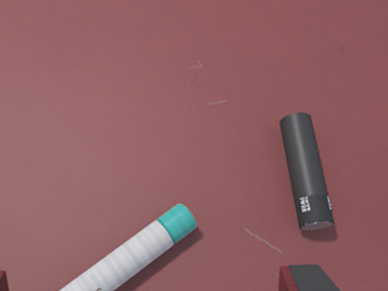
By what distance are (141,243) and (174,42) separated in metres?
0.107

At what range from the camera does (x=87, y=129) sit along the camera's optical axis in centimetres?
19.9

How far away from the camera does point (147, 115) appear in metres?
0.204

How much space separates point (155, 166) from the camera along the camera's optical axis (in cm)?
19.3

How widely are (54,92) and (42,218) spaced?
0.062m

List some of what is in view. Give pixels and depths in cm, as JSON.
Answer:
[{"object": "marker", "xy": [98, 283], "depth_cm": 15.9}, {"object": "battery", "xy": [306, 172], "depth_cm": 18.2}]

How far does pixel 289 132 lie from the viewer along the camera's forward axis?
19.2cm

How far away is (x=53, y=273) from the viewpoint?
0.171 meters

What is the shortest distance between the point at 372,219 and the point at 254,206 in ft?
0.170

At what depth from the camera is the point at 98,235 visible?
17.8cm

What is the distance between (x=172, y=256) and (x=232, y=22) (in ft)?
0.413

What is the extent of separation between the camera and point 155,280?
0.566 ft

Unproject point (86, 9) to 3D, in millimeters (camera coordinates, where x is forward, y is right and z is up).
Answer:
(228, -56, 71)

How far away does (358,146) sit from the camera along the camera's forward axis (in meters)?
0.205

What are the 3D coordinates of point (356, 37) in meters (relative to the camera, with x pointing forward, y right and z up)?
(0.233, 0.085, 0.056)
